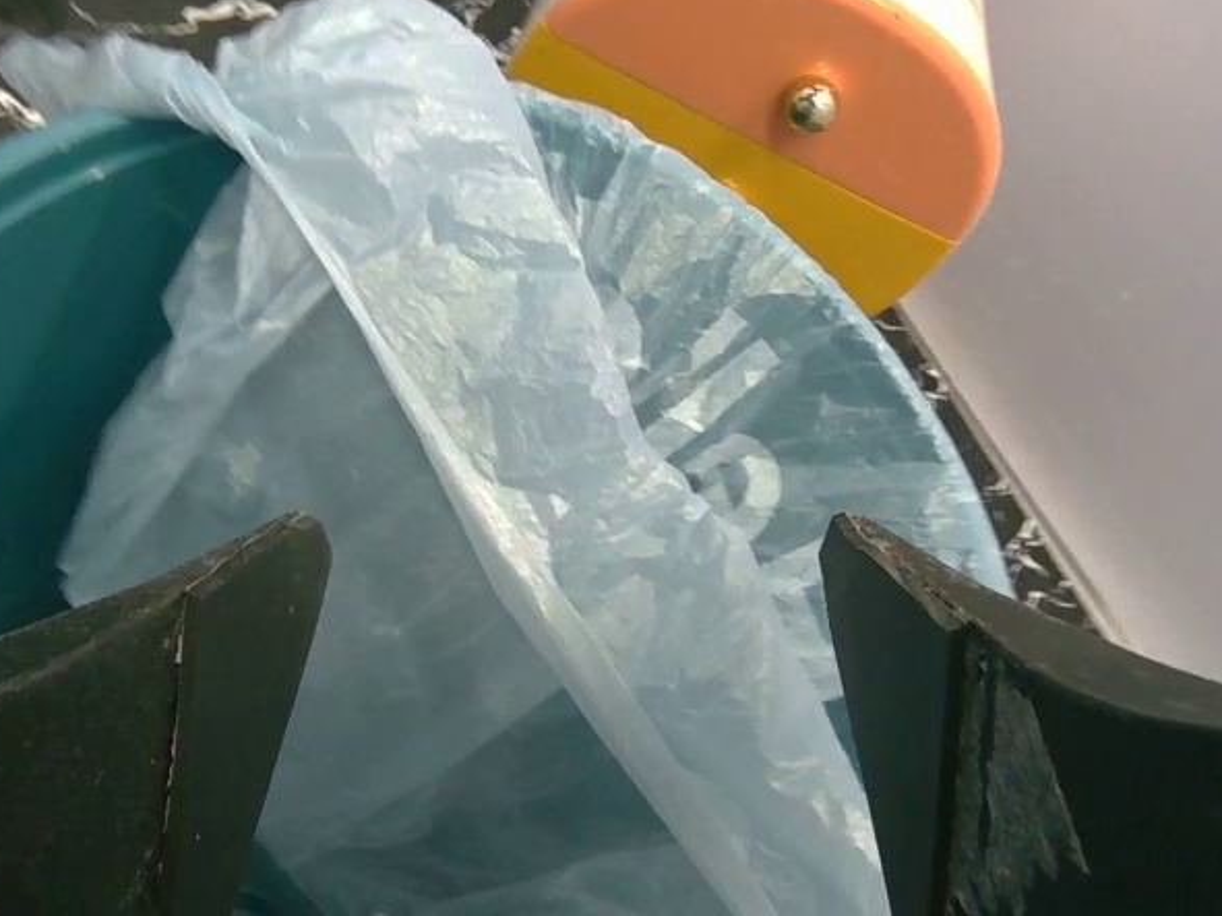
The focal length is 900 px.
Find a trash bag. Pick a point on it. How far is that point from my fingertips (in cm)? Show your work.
Where the fingertips would meet: at (568, 535), depth ~ 14.9 cm
Trash bag: at (520, 362), depth ~ 16.6 cm
Ahead = object depth - fingertip depth = 16.6 - 14.9 = 1.7 cm
Right of the fingertips ~ -1.0 cm
Down from the fingertips ~ -3.0 cm
Straight-line distance = sqrt(ahead**2 + right**2 + down**2) = sqrt(1.7**2 + (-1.0)**2 + (-3.0)**2) = 3.6 cm
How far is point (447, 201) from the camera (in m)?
0.167
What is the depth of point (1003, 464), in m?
0.643
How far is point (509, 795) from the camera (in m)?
0.200
